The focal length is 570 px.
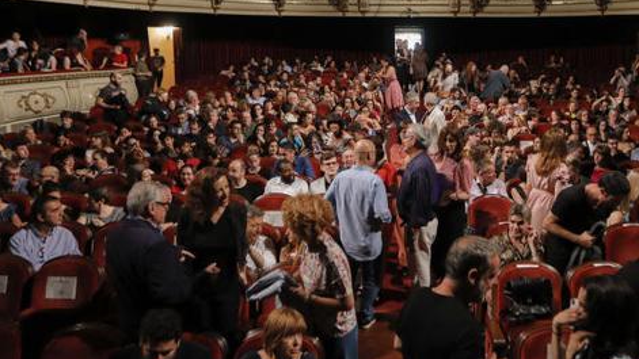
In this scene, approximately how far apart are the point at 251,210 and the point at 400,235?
1.98m

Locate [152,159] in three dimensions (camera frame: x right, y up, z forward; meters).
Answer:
(-1.77, 0.24, 6.64)

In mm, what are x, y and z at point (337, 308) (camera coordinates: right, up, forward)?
(101, -637, 2911)

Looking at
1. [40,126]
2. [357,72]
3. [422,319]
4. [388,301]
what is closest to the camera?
[422,319]

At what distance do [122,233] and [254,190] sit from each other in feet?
9.34

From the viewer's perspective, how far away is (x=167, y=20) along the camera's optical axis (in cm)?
1619

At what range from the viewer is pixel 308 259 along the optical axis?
2958 mm

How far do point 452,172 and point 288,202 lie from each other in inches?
86.6

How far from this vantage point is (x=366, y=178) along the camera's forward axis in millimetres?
3951

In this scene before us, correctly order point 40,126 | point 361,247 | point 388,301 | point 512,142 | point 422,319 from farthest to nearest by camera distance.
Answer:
point 40,126, point 512,142, point 388,301, point 361,247, point 422,319

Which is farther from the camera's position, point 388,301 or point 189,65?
point 189,65

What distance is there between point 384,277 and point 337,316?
2.88 metres

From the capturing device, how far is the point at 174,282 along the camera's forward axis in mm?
2932

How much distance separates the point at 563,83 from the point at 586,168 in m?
10.2

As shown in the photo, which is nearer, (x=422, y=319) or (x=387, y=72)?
(x=422, y=319)

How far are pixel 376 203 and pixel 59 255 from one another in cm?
231

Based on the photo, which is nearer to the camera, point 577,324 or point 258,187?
point 577,324

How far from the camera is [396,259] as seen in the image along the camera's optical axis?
6185mm

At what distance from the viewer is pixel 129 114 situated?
416 inches

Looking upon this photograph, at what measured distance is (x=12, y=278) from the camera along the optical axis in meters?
4.12

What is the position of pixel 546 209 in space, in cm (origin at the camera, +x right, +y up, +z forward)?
(166, -22, 402)

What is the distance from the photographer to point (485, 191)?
212 inches

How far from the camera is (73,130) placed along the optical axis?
9347 mm
